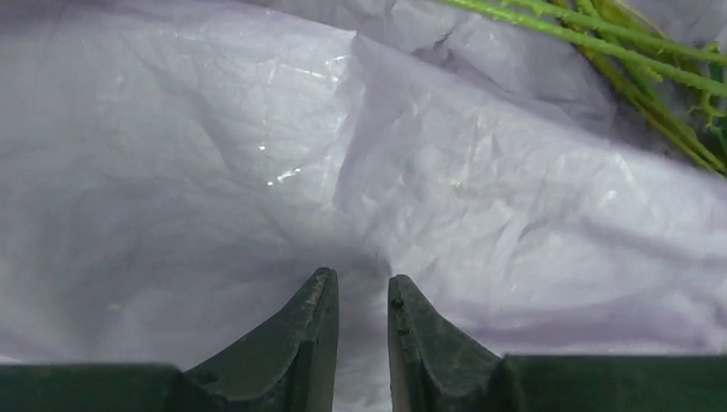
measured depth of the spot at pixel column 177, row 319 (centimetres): 16.8
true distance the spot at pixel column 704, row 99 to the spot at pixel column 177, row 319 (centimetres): 27.9
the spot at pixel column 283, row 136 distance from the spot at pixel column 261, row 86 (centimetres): 1.6
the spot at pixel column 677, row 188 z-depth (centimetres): 16.7
